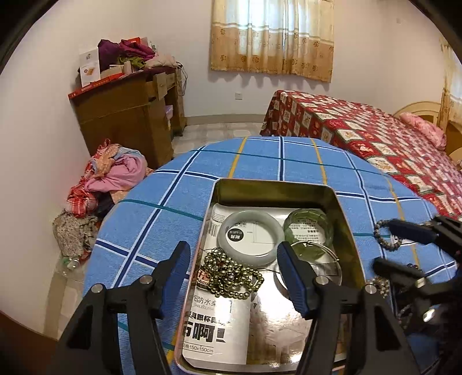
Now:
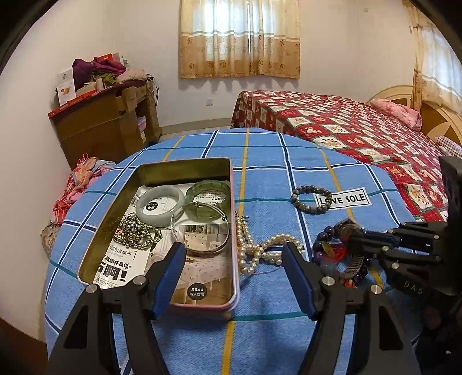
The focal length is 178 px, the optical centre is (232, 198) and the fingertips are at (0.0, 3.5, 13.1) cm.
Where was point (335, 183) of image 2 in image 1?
[402, 217]
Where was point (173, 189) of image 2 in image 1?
[265, 216]
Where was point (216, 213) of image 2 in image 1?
[322, 252]
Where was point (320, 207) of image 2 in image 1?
[396, 244]
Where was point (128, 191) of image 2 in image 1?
[208, 216]
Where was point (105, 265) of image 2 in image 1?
[193, 324]
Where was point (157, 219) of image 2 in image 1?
[258, 260]
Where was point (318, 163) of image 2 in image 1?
[386, 193]
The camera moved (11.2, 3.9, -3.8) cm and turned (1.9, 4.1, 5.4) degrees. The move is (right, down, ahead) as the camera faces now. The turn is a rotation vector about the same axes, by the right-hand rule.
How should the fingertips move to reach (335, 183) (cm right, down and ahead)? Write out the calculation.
Match in image 1: (402, 217)
Lens distortion: too large to triangulate
Estimated depth: about 26.1 cm
Right of the camera: about 17.2 cm
Down from the camera: about -2.6 cm
From the fingertips = (right, down, depth) - fingertips = (17.2, -2.6, 26.1) - (0.0, 3.5, 13.1) = (17.2, -6.1, 13.0) cm
Would closing now pinch that exact spot? no
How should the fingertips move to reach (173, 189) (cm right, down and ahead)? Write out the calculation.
Match in image 1: (265, 216)
Lens distortion: small
Without the rotation = (265, 216) rotated by (-1.9, -4.1, -5.4) degrees = (254, 219)
Parallax in x = 254 - 173 = 81 px
Pixels from centre = 254 - 232 = 22 px
Depth = (focal length * move right - pixels from centre * move ahead) / parallax = (178 * 11.2 - 22 * (-3.8)) / 81 = (1993.6 - (-83.6)) / 81 = 2077.2 / 81 = 25.6 cm
Right of the camera: about -8.9 cm
Down from the camera: about -1.4 cm
From the fingertips = (right, down, depth) - fingertips = (-8.9, -1.4, 25.6) - (0.0, 3.5, 13.1) = (-8.9, -4.9, 12.5) cm
Would closing now pinch that exact spot? no
